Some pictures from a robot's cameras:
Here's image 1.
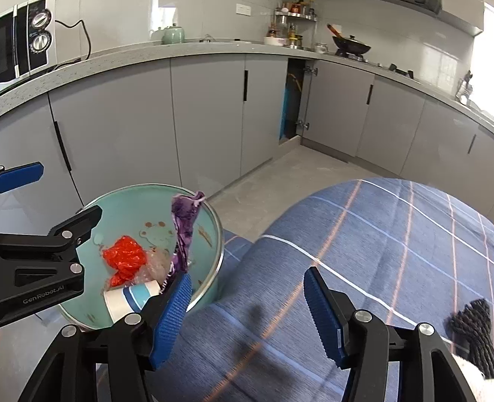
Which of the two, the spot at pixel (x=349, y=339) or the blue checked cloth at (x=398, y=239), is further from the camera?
the blue checked cloth at (x=398, y=239)

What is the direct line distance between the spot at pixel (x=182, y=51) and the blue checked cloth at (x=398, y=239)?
28.9 in

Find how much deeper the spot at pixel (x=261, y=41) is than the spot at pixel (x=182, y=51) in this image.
41.1 in

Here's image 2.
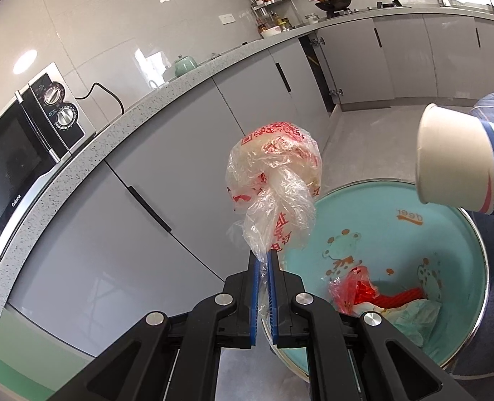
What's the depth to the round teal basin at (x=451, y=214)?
5.7 in

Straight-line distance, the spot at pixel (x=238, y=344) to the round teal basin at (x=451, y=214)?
8.6 in

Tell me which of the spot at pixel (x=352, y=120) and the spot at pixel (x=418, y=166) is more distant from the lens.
the spot at pixel (x=352, y=120)

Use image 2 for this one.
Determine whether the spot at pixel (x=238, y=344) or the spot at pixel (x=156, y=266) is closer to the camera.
the spot at pixel (x=238, y=344)

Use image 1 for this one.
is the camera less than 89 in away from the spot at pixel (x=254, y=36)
yes

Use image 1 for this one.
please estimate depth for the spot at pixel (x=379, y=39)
53.3 in

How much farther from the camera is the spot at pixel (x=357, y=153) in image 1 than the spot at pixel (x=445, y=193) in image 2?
58.2 in

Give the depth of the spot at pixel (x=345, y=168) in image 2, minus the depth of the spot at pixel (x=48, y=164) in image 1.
27.3 in

